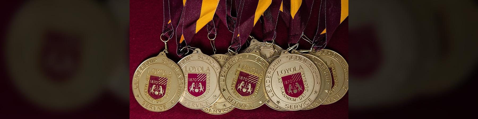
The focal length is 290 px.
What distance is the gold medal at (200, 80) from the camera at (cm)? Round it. 32 centimetres
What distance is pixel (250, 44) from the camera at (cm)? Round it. 32 centimetres
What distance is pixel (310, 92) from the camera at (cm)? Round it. 32 centimetres
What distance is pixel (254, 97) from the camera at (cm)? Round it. 32 centimetres
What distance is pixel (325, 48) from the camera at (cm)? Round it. 33 centimetres
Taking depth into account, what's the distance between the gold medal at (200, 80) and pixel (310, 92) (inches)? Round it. 5 inches
